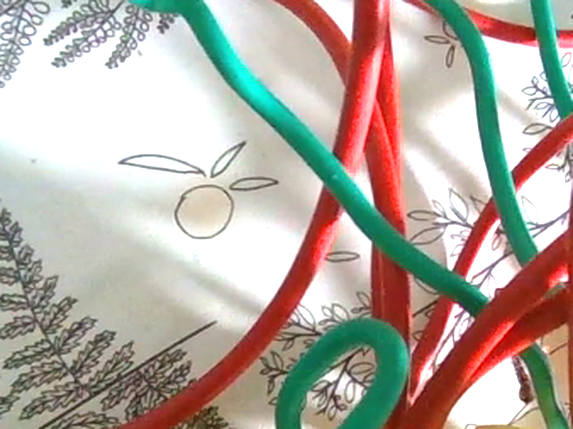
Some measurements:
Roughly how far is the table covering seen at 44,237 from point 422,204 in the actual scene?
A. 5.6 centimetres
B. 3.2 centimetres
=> A.
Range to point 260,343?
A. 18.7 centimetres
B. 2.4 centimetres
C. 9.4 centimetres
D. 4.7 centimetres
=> C.
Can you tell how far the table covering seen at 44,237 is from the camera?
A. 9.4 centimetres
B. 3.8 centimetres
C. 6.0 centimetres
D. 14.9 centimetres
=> A.
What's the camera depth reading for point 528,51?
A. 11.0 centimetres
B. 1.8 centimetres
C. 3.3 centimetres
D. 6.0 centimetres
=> A.
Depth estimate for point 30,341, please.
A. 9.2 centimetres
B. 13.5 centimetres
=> A.
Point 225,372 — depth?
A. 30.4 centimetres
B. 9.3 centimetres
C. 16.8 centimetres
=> B.
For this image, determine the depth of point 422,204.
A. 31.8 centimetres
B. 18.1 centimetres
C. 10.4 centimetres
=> C.
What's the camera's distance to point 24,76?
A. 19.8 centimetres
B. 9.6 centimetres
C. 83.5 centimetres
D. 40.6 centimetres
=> B.
